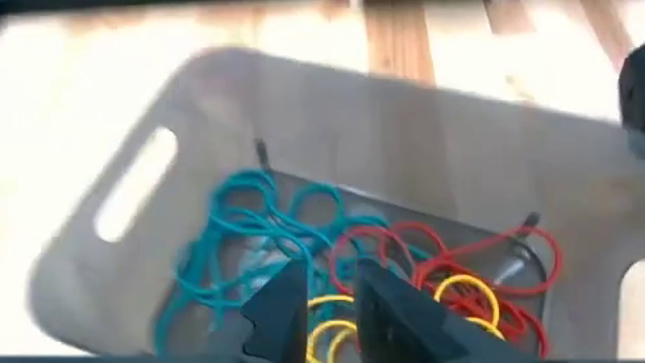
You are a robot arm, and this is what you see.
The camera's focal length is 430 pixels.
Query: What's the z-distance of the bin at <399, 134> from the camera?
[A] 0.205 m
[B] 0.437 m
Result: [A]
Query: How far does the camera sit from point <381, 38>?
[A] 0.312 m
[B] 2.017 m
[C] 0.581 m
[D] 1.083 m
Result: [A]
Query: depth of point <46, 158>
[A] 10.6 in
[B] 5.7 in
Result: [A]
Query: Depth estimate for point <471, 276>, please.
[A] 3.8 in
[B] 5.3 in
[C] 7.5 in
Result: [C]
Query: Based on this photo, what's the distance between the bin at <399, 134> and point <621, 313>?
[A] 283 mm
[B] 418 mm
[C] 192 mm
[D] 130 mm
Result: [D]
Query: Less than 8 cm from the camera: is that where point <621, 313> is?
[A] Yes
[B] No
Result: [B]
